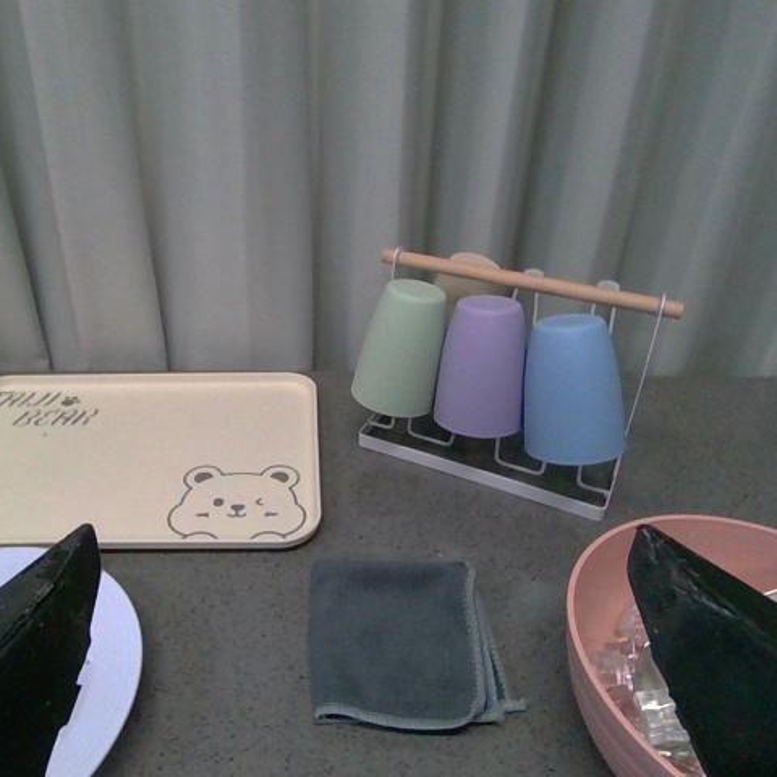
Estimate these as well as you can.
> Along the approach axis only, how far from the fingertips to the grey cloth near x=403, y=656?
8.0 inches
> Tell me the distance from the viewpoint to the pink bowl near x=771, y=559.
15.4 inches
> In the wrist cam, what up/down offset separates the end effector's pointing axis from the pink bowl near x=771, y=559?
8.4 inches down
> In this wrist-cam shot, is the pink bowl near x=771, y=559 on the left or the right side of the fingers?
Right
> Sideways adjustment for the grey cloth near x=403, y=656?
2.4 inches right
> Measure how far the grey cloth near x=403, y=656 sits above or below the gripper's centerline in the wrist view.
11.4 inches down
